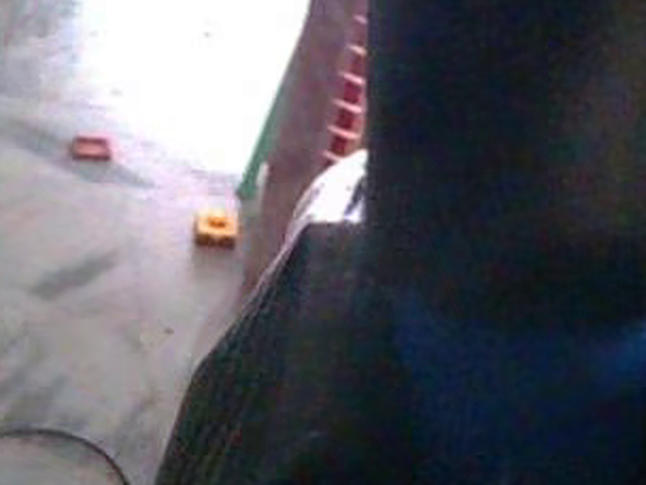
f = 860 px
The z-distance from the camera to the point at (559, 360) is 6 cm.
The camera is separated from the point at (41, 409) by 116 cm.
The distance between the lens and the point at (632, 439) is 6 cm.
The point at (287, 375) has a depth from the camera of 6 cm.
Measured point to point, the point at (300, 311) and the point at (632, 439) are 3 cm apart.
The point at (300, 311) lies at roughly 7 cm from the camera.
